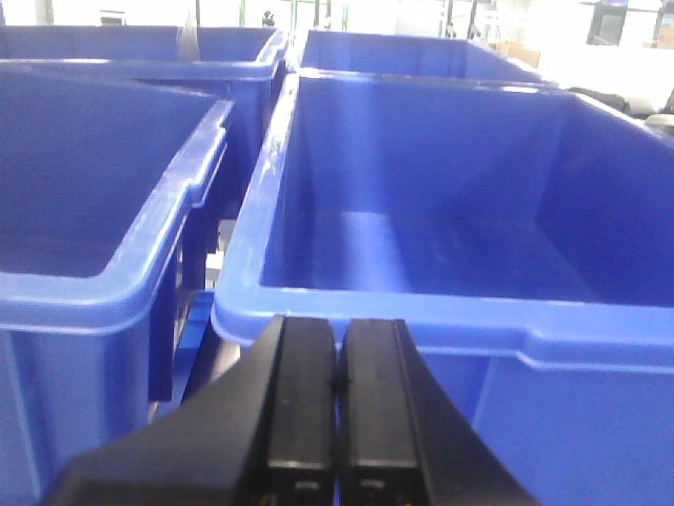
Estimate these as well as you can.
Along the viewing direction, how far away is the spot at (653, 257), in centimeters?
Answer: It's about 45.1cm away.
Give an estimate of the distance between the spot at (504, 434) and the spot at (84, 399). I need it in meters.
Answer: They're about 0.180m apart.
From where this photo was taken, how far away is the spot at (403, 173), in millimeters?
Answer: I'd estimate 658mm.
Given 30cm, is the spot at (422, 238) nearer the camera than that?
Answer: No
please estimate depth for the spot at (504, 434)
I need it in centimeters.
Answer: The camera is 22.6cm from the spot at (504, 434).
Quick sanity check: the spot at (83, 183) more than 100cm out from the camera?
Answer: No
